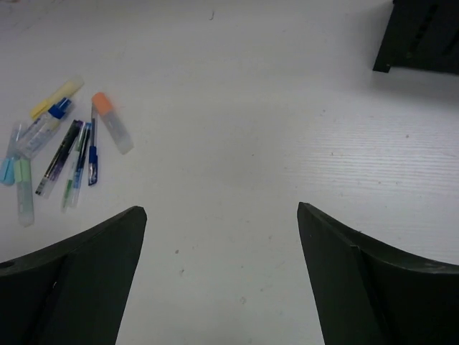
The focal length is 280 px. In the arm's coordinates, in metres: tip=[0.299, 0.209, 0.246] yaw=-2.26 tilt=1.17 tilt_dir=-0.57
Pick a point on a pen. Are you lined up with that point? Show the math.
Pen: at (54, 168)
Spot straight below the gripper: (279, 236)
Gap right in the picture ≈ -0.366 m
Gap up in the picture ≈ 0.122 m
Picture right, in the arm's axes = (cos(yaw), sin(yaw)) = (cos(-2.26), sin(-2.26)) = (-0.636, -0.772)
Picture up, in the arm's axes = (-sin(yaw), cos(yaw)) = (0.772, -0.636)
Move = gap right × picture right + gap up × picture up = -0.366 × (-0.636, -0.772) + 0.122 × (0.772, -0.636) = (0.327, 0.205) m
Goal = tip + move = (0.299, 0.209) + (0.327, 0.205) = (0.626, 0.414) m
Length of the move = √(0.327² + 0.205²) = 0.386 m
Lined up (within 0.02 m)? 0.386 ≥ 0.02, so no
